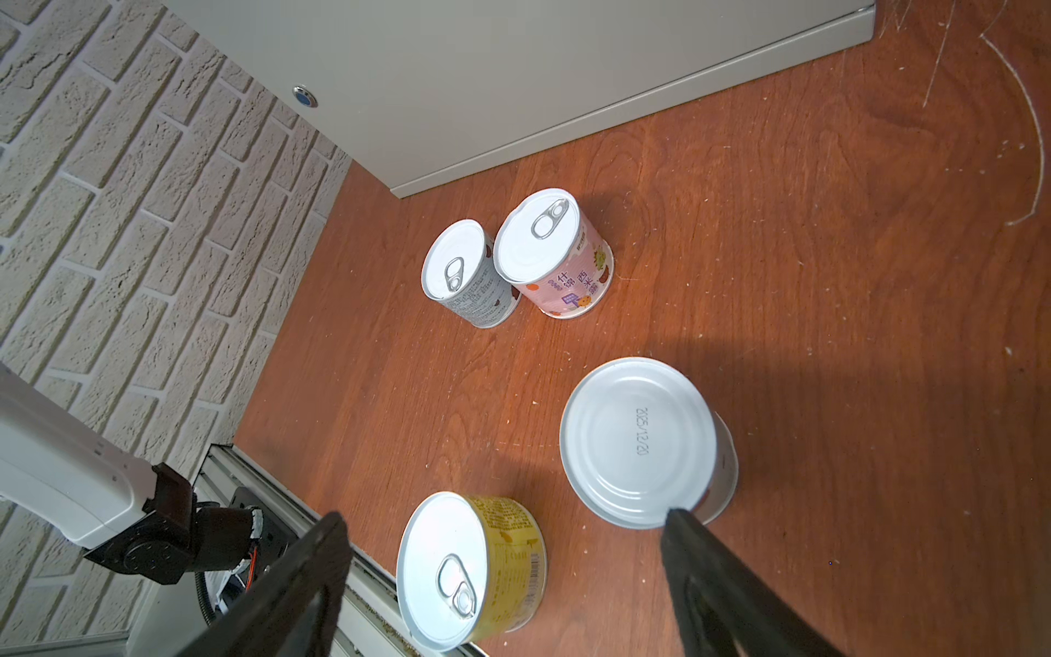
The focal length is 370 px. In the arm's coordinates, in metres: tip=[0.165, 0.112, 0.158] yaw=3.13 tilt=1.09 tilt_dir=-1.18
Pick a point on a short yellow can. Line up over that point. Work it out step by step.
Short yellow can: at (472, 555)
Going straight down, the gripper lands at: (631, 530)
Offset right in the picture ≈ -0.096 m
Offset up in the picture ≈ -0.011 m
Picture right, in the arm's axes = (cos(yaw), sin(yaw)) = (cos(3.13), sin(3.13)) = (-1.000, 0.012)
Picture up, in the arm's axes = (-sin(yaw), cos(yaw)) = (-0.012, -1.000)
Move = offset right × picture right + offset up × picture up = -0.096 × (-1.000, 0.012) + (-0.011) × (-0.012, -1.000) = (0.096, 0.010) m
Target = tip + move = (0.165, 0.112) + (0.096, 0.010) = (0.261, 0.122) m
Length of the move = √(0.096² + 0.010²) = 0.097 m
Lined up to begin with (within 0.02 m)? 0.097 ≥ 0.02, so no
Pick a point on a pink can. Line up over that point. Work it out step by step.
Pink can: at (552, 256)
Going straight down, the gripper lands at: (631, 530)
Offset right in the picture ≈ -0.031 m
Offset up in the picture ≈ 0.158 m
Picture right, in the arm's axes = (cos(yaw), sin(yaw)) = (cos(3.13), sin(3.13)) = (-1.000, 0.012)
Picture up, in the arm's axes = (-sin(yaw), cos(yaw)) = (-0.012, -1.000)
Move = offset right × picture right + offset up × picture up = -0.031 × (-1.000, 0.012) + 0.158 × (-0.012, -1.000) = (0.029, -0.158) m
Target = tip + move = (0.165, 0.112) + (0.029, -0.158) = (0.194, -0.046) m
Length of the move = √(0.029² + (-0.158)²) = 0.161 m
Lined up to begin with (within 0.02 m)? 0.161 ≥ 0.02, so no
